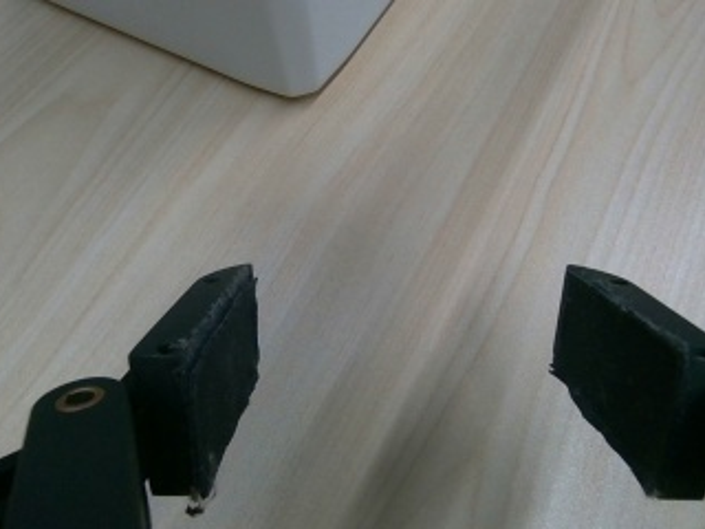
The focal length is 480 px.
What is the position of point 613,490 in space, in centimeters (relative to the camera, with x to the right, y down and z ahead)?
(7.0, 6.0, 12.5)

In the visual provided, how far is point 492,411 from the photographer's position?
0.439 ft

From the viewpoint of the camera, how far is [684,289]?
144mm

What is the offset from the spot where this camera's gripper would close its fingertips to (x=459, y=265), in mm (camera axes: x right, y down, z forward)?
(21, -7, 37)

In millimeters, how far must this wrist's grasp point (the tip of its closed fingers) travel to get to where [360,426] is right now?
45

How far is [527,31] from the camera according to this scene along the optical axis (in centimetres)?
18.6

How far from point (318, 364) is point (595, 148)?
120 mm

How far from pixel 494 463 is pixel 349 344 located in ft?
0.170

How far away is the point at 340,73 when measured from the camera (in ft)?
0.597

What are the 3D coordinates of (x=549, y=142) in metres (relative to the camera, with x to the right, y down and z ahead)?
(0.070, -0.043, 0.166)

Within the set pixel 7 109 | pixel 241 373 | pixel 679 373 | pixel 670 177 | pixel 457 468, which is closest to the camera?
pixel 679 373

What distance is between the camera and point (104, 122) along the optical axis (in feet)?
0.588

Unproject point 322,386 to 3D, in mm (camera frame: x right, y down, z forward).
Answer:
(-8, 35, 139)

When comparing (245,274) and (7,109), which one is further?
(7,109)

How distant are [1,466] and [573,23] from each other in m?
0.220

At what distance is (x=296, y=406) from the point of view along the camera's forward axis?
5.40 inches

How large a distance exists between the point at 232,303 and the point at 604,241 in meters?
0.123

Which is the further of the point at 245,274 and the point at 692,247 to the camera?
the point at 692,247

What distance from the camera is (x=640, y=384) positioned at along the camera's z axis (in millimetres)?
75

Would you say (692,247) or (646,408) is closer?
(646,408)

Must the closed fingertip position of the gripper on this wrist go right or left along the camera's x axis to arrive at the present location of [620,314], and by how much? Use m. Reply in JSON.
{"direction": "right", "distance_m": 0.032}

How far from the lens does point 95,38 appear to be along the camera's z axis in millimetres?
196

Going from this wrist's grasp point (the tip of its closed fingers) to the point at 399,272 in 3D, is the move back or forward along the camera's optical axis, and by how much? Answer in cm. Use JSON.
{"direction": "forward", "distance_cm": 3.8}

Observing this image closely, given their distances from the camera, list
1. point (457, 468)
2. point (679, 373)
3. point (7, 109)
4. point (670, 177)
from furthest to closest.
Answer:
point (7, 109), point (670, 177), point (457, 468), point (679, 373)

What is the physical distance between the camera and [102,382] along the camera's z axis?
0.068 metres

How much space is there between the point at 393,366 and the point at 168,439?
8.1cm

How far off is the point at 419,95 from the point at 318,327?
0.308ft
